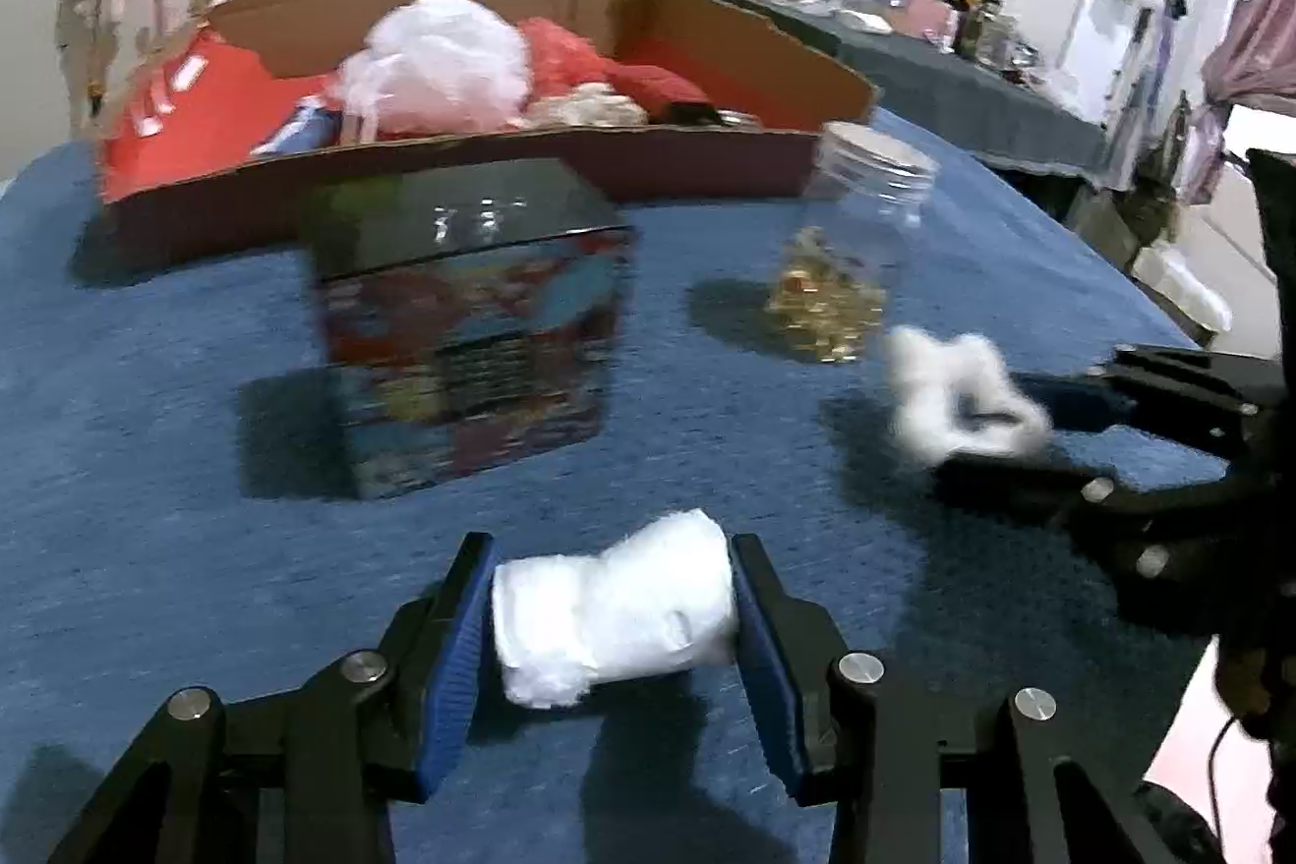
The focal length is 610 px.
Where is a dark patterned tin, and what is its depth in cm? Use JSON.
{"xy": [467, 318], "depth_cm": 12.0}
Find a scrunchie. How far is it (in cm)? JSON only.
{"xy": [957, 398], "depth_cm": 16.1}
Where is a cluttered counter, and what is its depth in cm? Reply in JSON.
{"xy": [909, 26], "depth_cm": 115.7}
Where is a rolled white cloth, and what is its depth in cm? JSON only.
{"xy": [614, 619], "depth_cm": 9.7}
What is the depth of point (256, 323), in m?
0.18
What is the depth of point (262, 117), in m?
0.29
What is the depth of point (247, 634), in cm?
10.9
